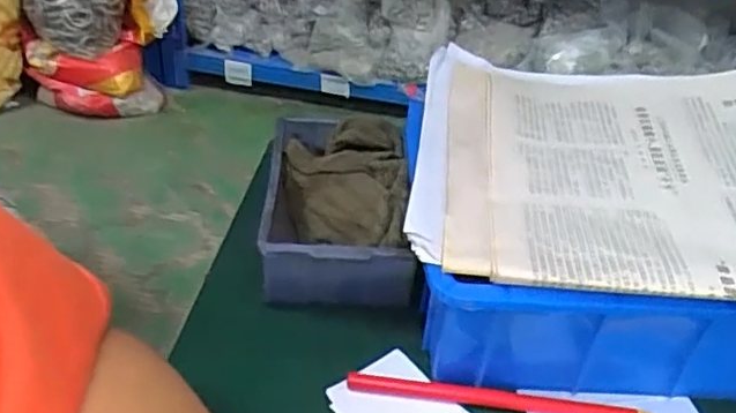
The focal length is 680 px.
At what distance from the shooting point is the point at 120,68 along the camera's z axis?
249.7cm

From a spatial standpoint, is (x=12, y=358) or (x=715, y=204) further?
(x=715, y=204)

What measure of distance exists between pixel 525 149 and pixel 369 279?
0.400ft

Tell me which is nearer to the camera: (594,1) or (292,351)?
(292,351)

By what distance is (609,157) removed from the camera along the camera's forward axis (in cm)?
40.0

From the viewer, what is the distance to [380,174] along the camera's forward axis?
0.444 metres

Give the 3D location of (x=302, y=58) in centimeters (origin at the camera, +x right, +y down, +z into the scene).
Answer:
(-23.1, -52.2, 239.5)

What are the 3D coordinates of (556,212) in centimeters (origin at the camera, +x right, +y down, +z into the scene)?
(10.0, 0.3, 36.1)

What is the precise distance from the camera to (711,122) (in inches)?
16.39

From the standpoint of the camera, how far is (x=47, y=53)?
240.6cm

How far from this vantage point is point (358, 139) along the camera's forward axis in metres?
0.483

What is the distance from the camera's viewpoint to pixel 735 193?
368mm

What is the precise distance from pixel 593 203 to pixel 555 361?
0.089 meters

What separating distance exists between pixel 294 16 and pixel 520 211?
7.702 feet

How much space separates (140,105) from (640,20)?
1.655 meters

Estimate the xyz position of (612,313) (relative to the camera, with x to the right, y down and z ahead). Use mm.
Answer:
(120, 53, 334)

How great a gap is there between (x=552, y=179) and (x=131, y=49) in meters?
2.429

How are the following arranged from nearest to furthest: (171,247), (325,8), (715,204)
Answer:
(715,204)
(171,247)
(325,8)

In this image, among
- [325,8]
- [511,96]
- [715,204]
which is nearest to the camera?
[715,204]

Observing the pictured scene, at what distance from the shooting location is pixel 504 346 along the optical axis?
0.365 metres

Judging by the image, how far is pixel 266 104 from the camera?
2463mm

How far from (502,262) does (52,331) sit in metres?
0.196

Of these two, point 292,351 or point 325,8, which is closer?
point 292,351
